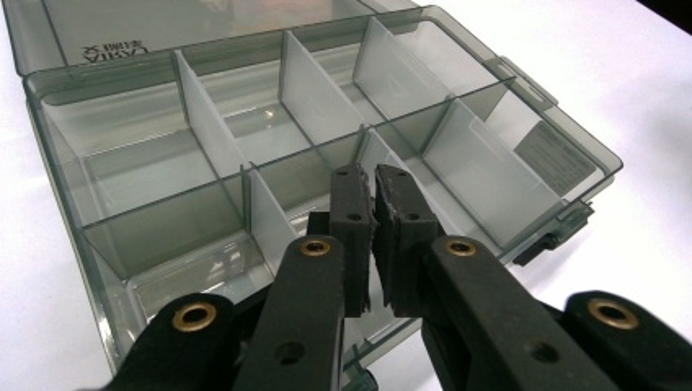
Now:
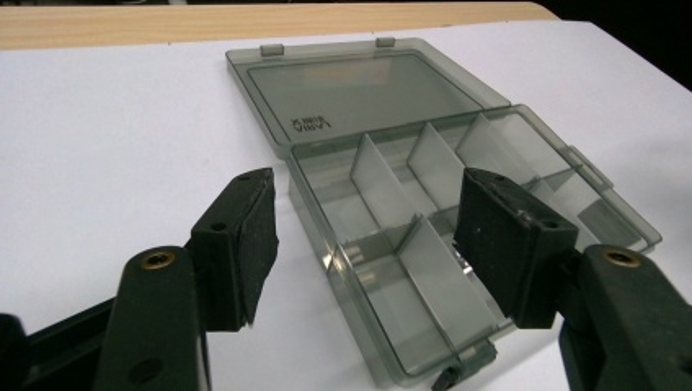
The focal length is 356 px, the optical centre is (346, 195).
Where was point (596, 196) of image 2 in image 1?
[536, 118]
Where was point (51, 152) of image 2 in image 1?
out of view
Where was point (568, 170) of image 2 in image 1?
[495, 84]
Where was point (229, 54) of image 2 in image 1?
out of view
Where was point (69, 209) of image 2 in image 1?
out of view
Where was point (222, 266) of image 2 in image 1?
on the gripper
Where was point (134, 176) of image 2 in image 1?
out of view
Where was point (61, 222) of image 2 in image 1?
out of view
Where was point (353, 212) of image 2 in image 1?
[188, 177]
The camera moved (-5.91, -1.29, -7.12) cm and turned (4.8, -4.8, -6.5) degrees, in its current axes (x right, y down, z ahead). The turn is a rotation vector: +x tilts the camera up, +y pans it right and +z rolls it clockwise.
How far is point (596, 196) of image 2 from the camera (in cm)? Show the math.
Same point in image 1: (536, 118)
Lens distortion: small
With the camera's turn undone = (536, 118) rotated by (-4.8, 4.8, 6.5) degrees = (580, 170)
Disparity in y = 170 - 196 = -26 px
Pixels from centre = 170 - 195 = -25 px
Depth = (focal length · move down - pixels from centre · move ahead) / disparity = (356 · (-1.29) - (-25) · (-7.12)) / (-26) = (-459.24 - 178) / (-26) = -637.24 / (-26) = 24.5 cm
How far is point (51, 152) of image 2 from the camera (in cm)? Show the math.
Same point in image 1: out of view, so can't triangulate
Estimated depth ≈ 20.9 cm
